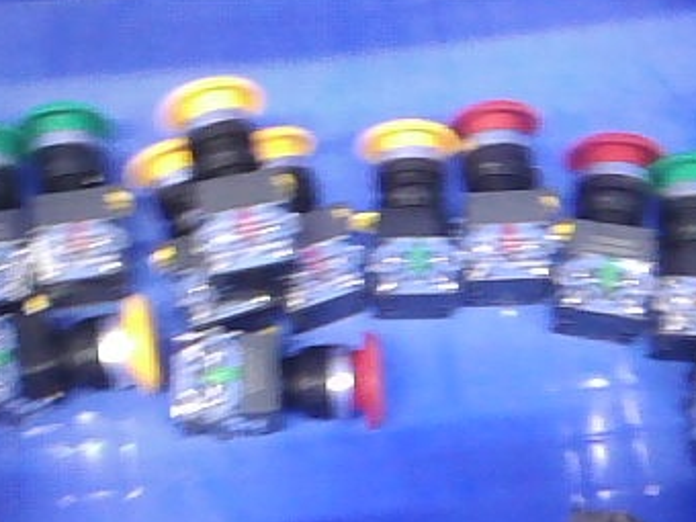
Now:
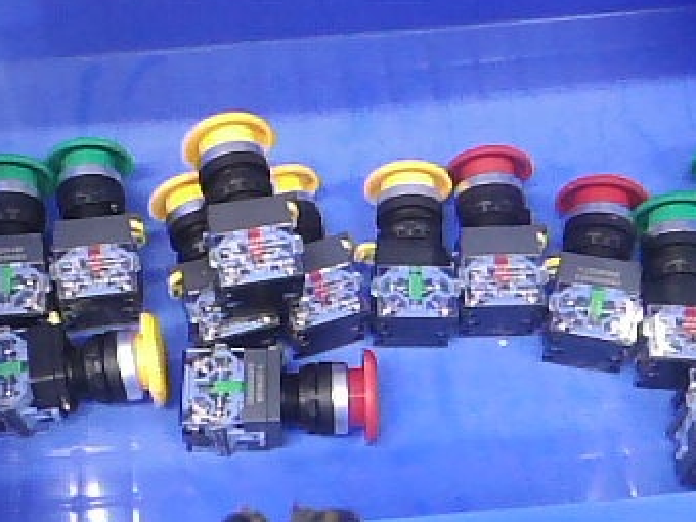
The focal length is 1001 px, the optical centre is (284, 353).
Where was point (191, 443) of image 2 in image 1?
[188, 429]
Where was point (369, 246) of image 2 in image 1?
[369, 214]
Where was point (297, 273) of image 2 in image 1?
[292, 255]
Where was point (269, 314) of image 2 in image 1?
[265, 294]
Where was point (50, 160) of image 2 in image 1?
[23, 123]
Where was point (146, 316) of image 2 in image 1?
[136, 299]
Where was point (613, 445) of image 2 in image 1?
[624, 421]
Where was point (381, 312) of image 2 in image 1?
[383, 288]
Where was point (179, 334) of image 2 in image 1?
[171, 314]
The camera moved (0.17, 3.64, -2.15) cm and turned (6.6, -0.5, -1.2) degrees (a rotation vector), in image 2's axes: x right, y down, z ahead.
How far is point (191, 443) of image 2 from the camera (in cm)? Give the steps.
Match in image 1: (188, 429)
Lens distortion: small
Without the rotation = (188, 429) rotated by (-6.6, 0.5, 1.2) degrees = (193, 544)
Parallax in y = 544 − 443 = 101 px
Pixels from centre = 544 − 353 = 191 px
Depth = (focal length × move down − pixels from centre × move ahead) ÷ parallax = (1001 × 3.64 − 191 × (-2.15)) ÷ 101 = (3643.64 − (-410.65)) ÷ 101 = 4054.29 ÷ 101 = 40.1 cm
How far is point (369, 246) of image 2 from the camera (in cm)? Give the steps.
Match in image 1: (369, 214)
Lens distortion: small
Without the rotation = (369, 214) rotated by (-6.6, 0.5, 1.2) degrees = (379, 332)
Parallax in y = 332 − 246 = 86 px
Pixels from centre = 332 − 353 = -21 px
Depth = (focal length × move down − pixels from centre × move ahead) ÷ parallax = (1001 × 3.64 − (-21) × (-2.15)) ÷ 86 = (3643.64 − 45.15) ÷ 86 = 3598.49 ÷ 86 = 41.8 cm
